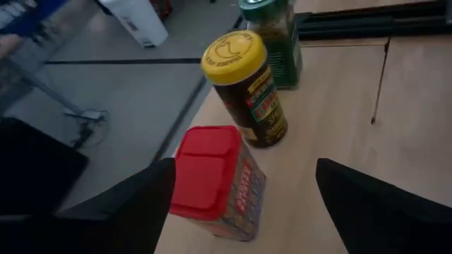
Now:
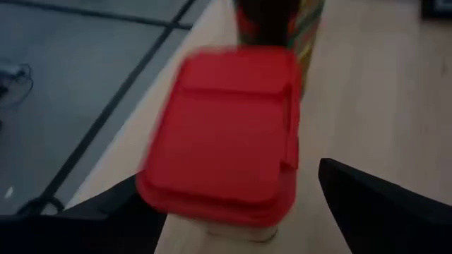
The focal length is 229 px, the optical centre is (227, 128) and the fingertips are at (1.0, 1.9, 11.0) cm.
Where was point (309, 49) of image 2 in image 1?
[276, 104]
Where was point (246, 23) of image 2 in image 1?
[227, 105]
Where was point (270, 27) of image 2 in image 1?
[239, 102]
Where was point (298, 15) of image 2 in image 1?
[251, 99]
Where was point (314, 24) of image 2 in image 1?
[272, 92]
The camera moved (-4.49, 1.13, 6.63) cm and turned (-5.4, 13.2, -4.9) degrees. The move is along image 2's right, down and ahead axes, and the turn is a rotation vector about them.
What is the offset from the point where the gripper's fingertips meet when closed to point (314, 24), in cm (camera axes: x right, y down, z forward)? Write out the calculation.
Same point in image 1: (272, 92)
Lens distortion: small
Corrected for the turn = (272, 92) rotated by (5.4, -13.2, 4.9) degrees = (223, 72)
Disparity in x = 223 - 314 = -91 px
Pixels from centre = 223 - 227 = -4 px
Depth = (focal length * move right - pixels from centre * move ahead) / disparity = (229 * (-4.49) - (-4) * 6.63) / (-91) = (-1028.21 - (-26.52)) / (-91) = -1001.69 / (-91) = 11.0 cm
Right of the camera = (x - centre x) * depth / focal length = (314 - 227) * 11.0 / 229 = 4.2 cm
Down from the camera = (y - centre y) * depth / focal length = (24 - 128) * 11.0 / 229 = -5.0 cm
Offset = (right, down, depth) - fingertips = (4.2, -5.0, 11.0) - (1.0, 1.9, 11.0) = (3.2, -6.9, 0.0) cm
Is that point where the fingertips would close? no
